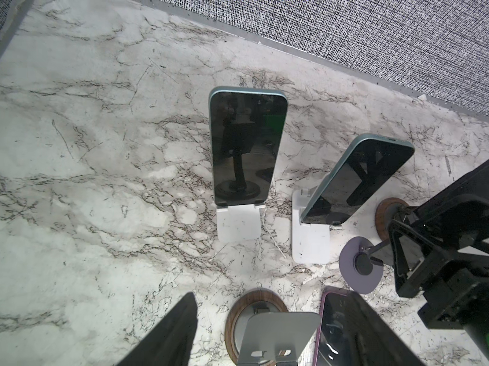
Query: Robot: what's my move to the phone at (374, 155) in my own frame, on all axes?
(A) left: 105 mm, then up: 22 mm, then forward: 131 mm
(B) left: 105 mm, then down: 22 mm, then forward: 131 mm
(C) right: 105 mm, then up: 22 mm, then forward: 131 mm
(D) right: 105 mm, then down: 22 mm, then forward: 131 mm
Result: (C)
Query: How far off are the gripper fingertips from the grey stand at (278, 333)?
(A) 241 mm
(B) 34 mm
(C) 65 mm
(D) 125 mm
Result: (D)
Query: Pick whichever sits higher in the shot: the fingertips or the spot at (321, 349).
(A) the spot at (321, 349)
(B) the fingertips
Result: (B)
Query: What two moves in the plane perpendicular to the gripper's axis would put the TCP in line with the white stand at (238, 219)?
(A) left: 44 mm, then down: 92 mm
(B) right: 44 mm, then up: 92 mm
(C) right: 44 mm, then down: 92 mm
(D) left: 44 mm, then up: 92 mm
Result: (A)
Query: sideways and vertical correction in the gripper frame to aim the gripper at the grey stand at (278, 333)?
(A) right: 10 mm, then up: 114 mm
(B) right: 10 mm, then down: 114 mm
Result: (B)
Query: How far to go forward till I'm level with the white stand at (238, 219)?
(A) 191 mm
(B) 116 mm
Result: (A)
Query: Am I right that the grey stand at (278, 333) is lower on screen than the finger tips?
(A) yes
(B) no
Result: (A)
